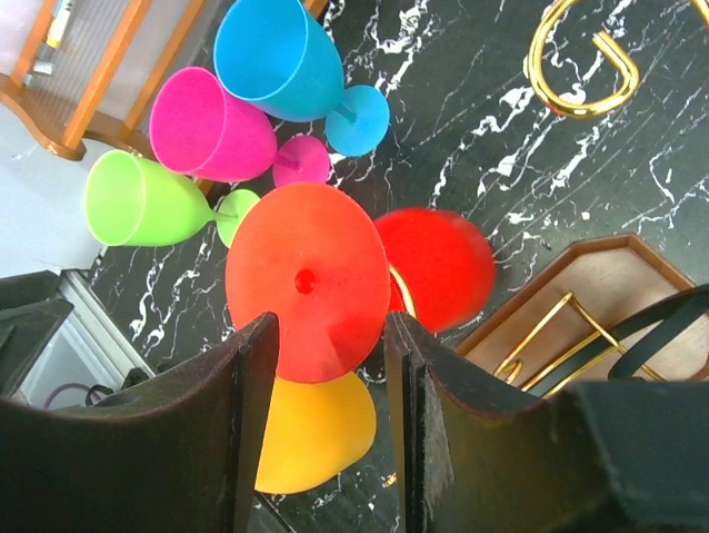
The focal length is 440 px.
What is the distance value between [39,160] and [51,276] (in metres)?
0.288

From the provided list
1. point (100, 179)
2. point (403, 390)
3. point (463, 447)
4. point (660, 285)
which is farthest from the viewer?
point (100, 179)

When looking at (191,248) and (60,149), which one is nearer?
(60,149)

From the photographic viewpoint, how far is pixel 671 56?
1.114 feet

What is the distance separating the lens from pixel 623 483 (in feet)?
0.104

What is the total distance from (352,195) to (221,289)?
0.678 feet

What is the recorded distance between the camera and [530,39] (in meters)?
0.386

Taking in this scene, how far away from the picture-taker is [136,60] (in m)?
0.552

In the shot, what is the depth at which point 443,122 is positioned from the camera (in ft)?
1.374

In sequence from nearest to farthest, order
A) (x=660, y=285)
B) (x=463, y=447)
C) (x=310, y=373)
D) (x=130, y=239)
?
(x=463, y=447)
(x=310, y=373)
(x=660, y=285)
(x=130, y=239)

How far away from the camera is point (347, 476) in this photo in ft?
1.495

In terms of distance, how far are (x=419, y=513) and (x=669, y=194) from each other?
1.156 ft

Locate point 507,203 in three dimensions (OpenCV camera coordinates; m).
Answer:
(0.137, -0.057, 0.391)

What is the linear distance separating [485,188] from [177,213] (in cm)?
28.1

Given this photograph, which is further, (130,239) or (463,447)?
(130,239)

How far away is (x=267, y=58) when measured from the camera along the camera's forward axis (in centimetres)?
36.1

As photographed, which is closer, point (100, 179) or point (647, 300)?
point (647, 300)

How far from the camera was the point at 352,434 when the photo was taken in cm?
29.9

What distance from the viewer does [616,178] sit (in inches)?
13.94

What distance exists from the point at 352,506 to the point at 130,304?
40.5 cm

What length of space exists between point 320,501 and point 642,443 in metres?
0.504

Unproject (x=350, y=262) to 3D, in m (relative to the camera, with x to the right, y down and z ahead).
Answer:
(-0.001, -0.002, 0.158)

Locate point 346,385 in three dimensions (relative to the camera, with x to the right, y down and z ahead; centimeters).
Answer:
(-0.6, 8.1, 29.9)
